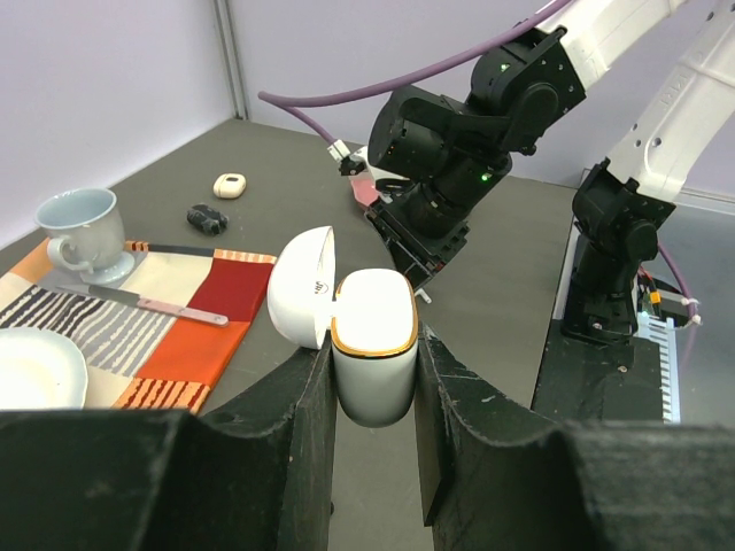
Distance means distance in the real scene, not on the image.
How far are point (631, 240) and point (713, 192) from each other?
383 millimetres

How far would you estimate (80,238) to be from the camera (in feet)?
1.629

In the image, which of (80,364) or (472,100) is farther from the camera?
(80,364)

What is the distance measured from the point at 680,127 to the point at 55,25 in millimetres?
790

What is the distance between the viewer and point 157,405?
42.0 cm

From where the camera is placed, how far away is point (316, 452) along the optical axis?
8.9 centimetres

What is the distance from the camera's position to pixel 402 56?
0.788 meters

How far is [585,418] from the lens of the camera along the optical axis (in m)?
0.418

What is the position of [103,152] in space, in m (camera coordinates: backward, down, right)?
(-0.741, -0.207, -0.449)

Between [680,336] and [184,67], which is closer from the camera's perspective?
[680,336]

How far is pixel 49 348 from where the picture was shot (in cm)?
43.0

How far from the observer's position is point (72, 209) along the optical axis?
53.3 cm

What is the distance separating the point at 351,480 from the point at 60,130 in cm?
66.7

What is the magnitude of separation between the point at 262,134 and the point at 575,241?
2.027 feet

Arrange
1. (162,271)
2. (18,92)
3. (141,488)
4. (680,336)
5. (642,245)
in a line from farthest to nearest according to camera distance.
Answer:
(18,92) → (162,271) → (680,336) → (642,245) → (141,488)

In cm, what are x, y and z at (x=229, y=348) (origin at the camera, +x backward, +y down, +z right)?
(-47.4, 7.6, -15.3)

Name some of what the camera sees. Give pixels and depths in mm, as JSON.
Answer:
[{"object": "charging case", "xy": [374, 385], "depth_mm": 110}]

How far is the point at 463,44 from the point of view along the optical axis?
0.734 m
